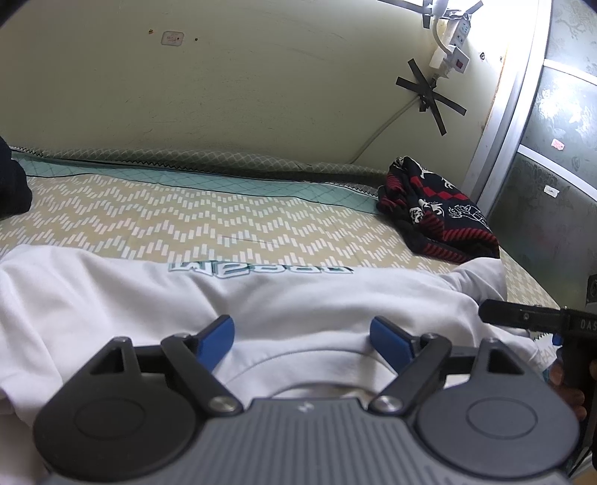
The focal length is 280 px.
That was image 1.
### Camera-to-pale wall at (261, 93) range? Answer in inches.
17 inches.

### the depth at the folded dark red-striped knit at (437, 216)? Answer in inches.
16 inches.

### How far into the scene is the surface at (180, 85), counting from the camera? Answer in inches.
15 inches.

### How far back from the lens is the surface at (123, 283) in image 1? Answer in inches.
6 inches.

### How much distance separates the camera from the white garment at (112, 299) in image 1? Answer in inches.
5 inches.

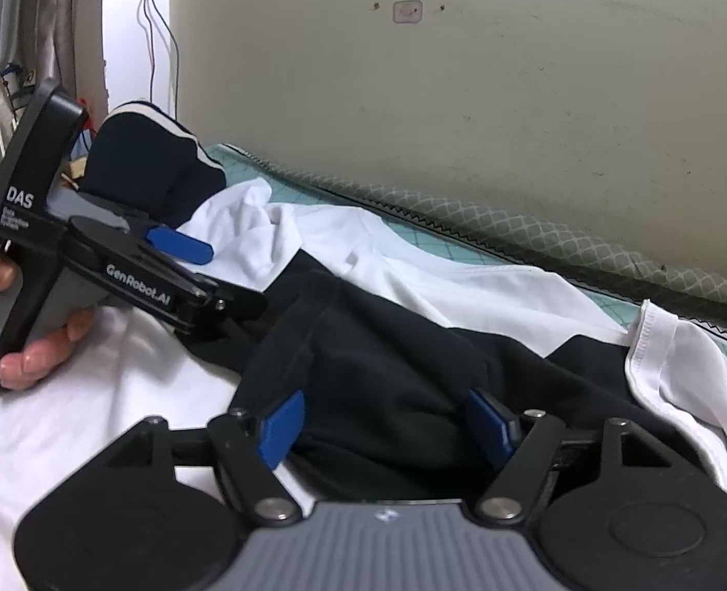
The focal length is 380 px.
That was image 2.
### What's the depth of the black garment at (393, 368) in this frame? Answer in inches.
6 inches.

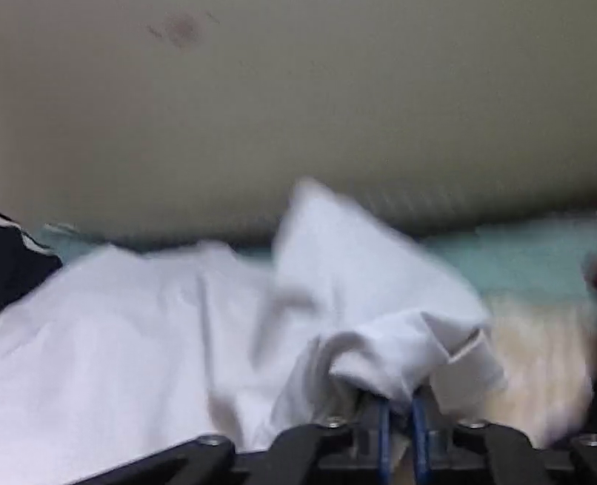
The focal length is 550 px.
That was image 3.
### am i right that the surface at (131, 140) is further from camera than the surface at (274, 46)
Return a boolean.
True

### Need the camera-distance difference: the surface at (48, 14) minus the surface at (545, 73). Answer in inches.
6 inches.

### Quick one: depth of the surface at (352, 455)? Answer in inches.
4 inches.

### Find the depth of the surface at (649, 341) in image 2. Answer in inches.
7 inches.

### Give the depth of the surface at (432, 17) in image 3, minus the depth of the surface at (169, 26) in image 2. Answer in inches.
-5 inches.

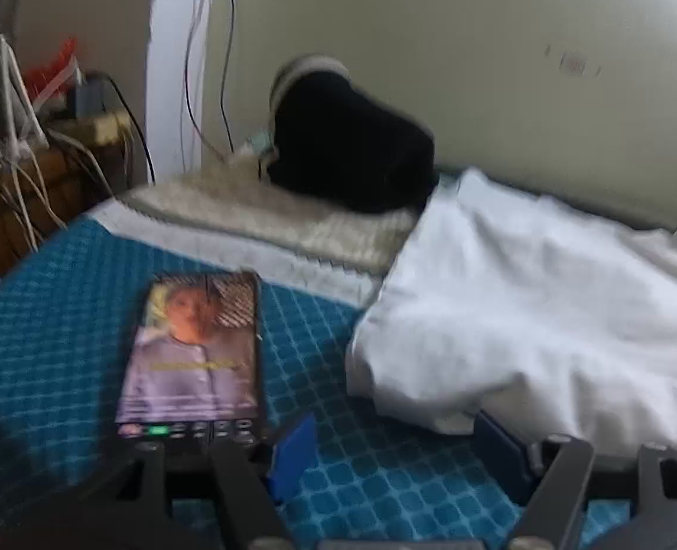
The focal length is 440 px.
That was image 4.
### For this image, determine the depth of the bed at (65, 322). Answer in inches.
9 inches.

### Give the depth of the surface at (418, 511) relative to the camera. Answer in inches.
6 inches.

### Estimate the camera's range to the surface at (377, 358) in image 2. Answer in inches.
6 inches.

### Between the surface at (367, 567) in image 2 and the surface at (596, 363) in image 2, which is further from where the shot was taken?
The surface at (596, 363) in image 2.

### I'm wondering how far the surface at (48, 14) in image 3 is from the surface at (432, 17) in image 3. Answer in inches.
16 inches.

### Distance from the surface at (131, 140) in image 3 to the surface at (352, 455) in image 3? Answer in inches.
21 inches.

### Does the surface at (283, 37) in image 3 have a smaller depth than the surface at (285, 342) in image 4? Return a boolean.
False

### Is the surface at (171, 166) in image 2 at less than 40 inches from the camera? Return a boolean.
True

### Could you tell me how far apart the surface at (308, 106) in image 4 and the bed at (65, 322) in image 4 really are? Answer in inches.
12 inches.

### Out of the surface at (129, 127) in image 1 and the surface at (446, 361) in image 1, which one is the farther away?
The surface at (129, 127) in image 1.

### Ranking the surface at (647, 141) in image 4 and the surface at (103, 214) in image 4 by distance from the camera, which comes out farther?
The surface at (647, 141) in image 4.

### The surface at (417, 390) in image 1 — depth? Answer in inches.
3 inches.

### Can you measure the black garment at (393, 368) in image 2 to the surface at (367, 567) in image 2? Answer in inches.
4 inches.

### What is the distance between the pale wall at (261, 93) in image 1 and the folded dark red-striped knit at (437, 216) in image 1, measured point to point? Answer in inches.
14 inches.

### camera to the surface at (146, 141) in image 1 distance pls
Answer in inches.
16 inches.

